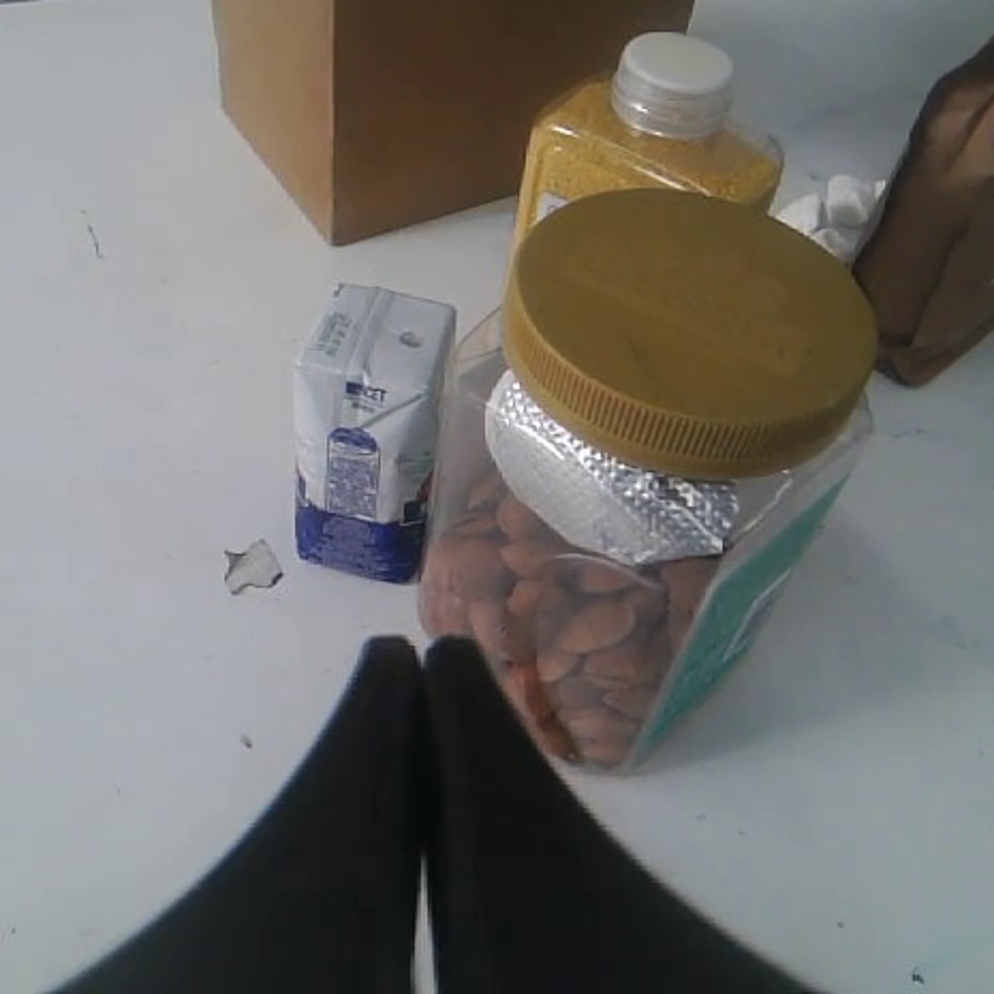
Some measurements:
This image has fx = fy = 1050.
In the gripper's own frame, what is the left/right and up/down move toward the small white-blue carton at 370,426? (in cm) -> Go 1.3 centimetres to the left and 4.1 centimetres down.
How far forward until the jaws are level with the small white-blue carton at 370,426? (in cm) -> 20.6 centimetres or so.
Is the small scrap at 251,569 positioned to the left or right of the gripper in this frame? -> Left, I think.
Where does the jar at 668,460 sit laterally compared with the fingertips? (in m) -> Estimate: 0.059 metres to the right.
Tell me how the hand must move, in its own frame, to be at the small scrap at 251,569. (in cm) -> Measured from the fingertips in gripper coordinates, the small scrap at 251,569 lies 5.9 centimetres to the left, 10.9 centimetres down and 24.0 centimetres forward.
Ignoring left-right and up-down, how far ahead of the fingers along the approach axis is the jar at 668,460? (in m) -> I'd say 0.126 metres.
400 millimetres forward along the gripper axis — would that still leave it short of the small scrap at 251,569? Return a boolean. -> False
